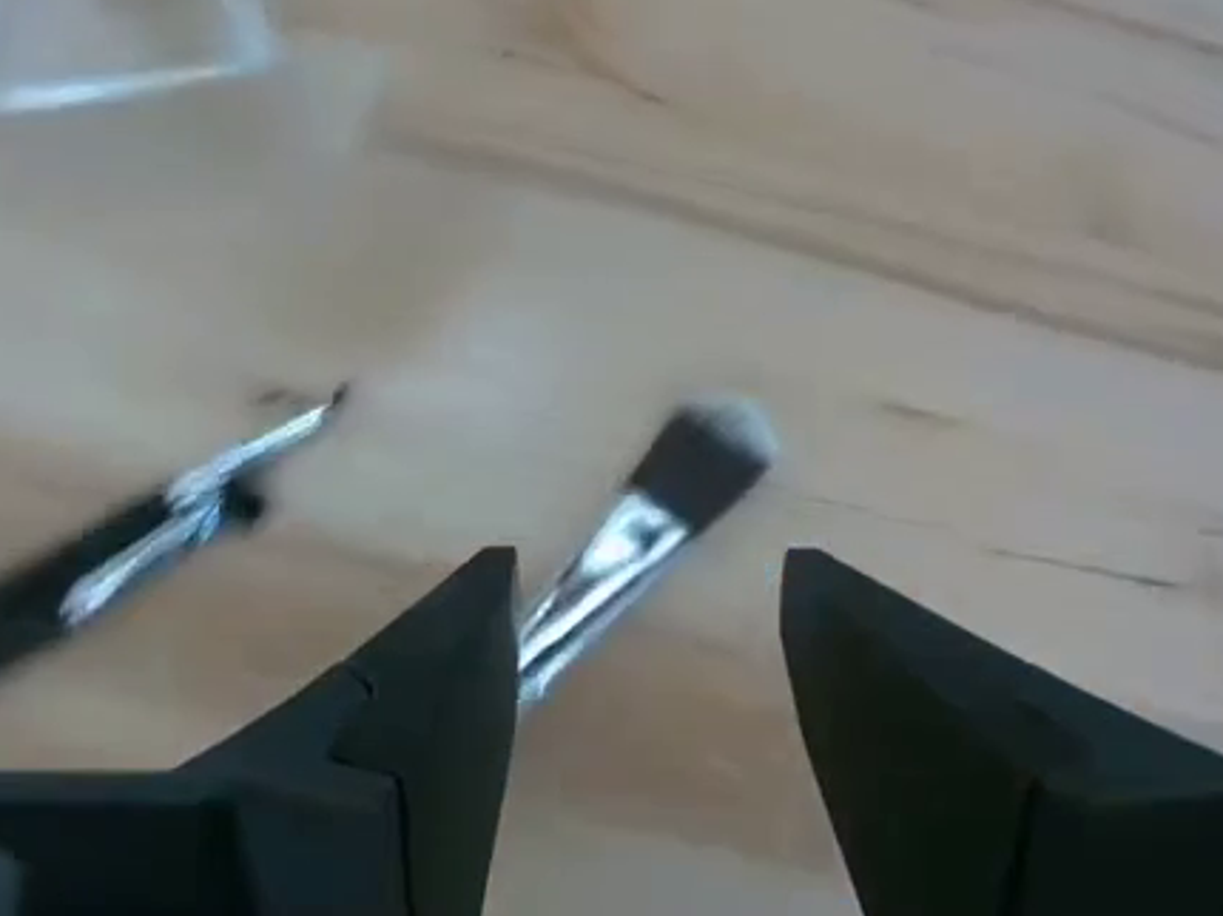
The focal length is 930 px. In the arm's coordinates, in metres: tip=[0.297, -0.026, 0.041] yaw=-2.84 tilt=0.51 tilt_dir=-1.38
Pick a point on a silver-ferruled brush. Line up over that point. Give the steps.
Silver-ferruled brush: at (647, 524)
Going straight down, the gripper lands at: (600, 568)
Error right in the picture ≈ 0.009 m
Error up in the picture ≈ 0.008 m
Picture right, in the arm's axes = (cos(yaw), sin(yaw)) = (cos(-2.84), sin(-2.84)) = (-0.955, -0.297)
Picture up, in the arm's axes = (-sin(yaw), cos(yaw)) = (0.297, -0.955)
Move = error right × picture right + error up × picture up = 0.009 × (-0.955, -0.297) + 0.008 × (0.297, -0.955) = (-0.006, -0.010) m
Target = tip + move = (0.297, -0.026) + (-0.006, -0.010) = (0.291, -0.036) m
Length of the move = √((-0.006)² + (-0.010)²) = 0.012 m
Lined up before the move (within 0.02 m)? 0.012 < 0.02, so yes
